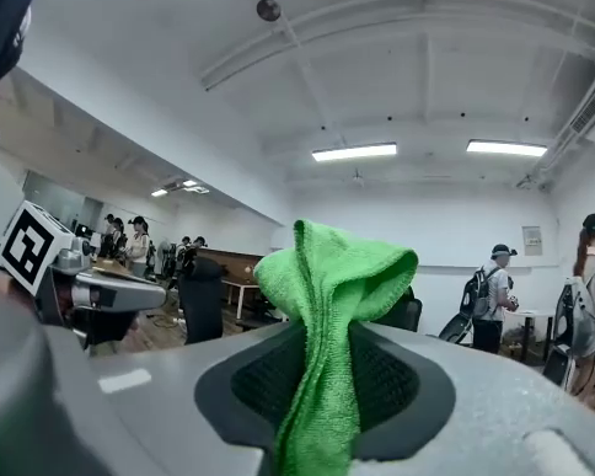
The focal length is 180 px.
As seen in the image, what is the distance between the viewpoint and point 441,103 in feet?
5.208

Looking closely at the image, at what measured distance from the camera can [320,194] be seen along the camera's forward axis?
12.933 feet

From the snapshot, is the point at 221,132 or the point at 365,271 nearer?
the point at 365,271

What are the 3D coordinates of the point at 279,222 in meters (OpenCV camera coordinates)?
(-0.373, -0.330, 3.856)

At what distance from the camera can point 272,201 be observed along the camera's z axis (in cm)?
360.1

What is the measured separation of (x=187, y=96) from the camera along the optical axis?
1.882 meters

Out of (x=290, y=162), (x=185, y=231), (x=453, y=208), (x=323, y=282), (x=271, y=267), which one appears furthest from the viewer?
(x=185, y=231)

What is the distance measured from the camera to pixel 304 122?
2.607 meters

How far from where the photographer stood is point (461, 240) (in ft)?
7.896

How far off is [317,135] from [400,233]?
2234 mm

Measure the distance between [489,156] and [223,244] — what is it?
607.2cm

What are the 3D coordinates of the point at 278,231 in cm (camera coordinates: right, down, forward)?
(-41.9, -13.4, 407.8)

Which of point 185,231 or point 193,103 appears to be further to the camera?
point 185,231

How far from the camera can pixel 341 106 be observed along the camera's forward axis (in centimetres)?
216.9

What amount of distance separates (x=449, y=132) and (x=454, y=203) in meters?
1.324

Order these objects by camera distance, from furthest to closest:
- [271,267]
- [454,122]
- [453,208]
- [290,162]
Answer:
[290,162]
[453,208]
[454,122]
[271,267]

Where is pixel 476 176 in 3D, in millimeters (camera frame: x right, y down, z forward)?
(3141, -1098, 2271)

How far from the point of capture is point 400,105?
1856 mm

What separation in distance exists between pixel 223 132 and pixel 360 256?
306.4 centimetres

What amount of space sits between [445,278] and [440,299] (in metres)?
0.370

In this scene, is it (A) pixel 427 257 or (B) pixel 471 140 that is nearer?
(B) pixel 471 140

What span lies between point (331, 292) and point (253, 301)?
3.982 metres

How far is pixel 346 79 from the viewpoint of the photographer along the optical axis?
1.773m
